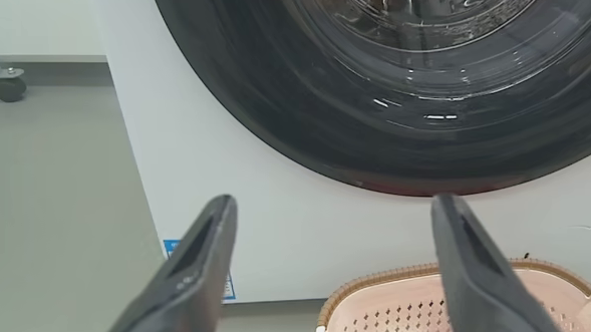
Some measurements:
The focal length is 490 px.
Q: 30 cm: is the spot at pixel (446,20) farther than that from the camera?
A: Yes.
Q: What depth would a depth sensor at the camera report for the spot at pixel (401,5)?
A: 45.8 cm.
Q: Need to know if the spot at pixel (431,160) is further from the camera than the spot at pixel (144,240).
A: No.
